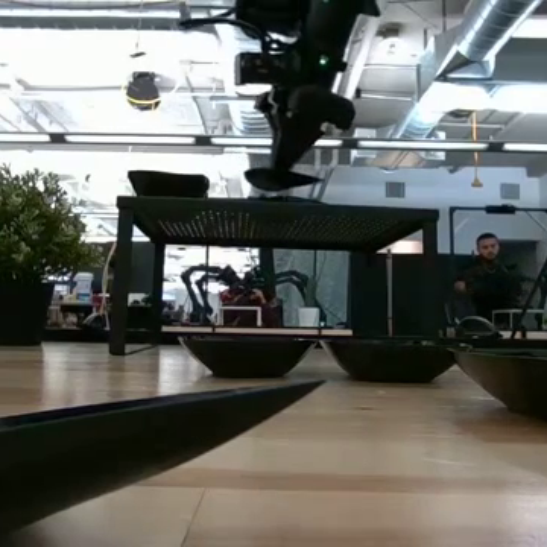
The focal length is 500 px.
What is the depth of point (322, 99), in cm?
47.0
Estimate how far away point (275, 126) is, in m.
0.566
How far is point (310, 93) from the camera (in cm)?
46.5
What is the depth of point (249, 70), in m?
0.512
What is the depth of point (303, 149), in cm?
55.7
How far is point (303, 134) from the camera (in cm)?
55.4
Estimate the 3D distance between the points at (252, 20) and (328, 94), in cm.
16.6
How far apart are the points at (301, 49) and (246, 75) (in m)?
0.064
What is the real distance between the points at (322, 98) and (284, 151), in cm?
9.7
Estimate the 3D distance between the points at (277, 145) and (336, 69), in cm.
10.2
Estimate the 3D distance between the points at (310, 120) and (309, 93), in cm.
6.8
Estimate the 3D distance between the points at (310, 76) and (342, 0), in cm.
8.0
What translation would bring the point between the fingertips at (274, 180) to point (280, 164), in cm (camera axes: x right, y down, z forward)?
0.7, -1.5, -1.3
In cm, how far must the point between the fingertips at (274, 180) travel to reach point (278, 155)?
3.1
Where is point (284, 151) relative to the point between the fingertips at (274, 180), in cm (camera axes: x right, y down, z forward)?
1.2, -2.8, -2.1
